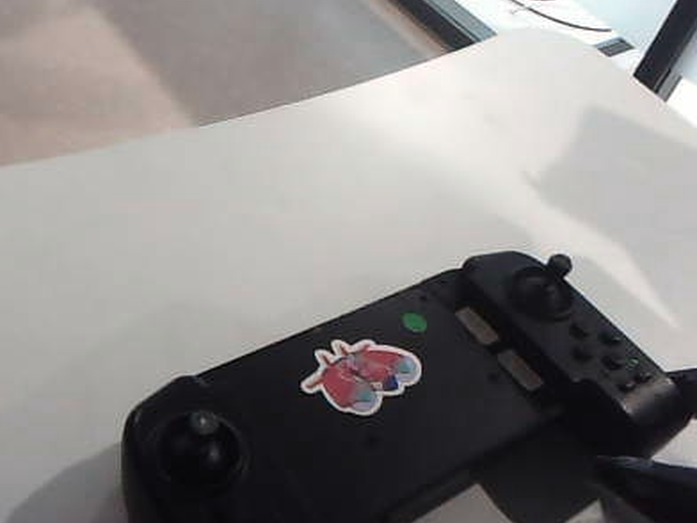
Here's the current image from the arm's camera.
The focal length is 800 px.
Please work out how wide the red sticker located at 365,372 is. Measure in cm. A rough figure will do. 3
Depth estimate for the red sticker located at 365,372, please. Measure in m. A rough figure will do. 0.32
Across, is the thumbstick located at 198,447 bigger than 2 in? No
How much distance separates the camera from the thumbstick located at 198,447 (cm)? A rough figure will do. 27
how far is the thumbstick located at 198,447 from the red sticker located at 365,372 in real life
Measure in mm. 81
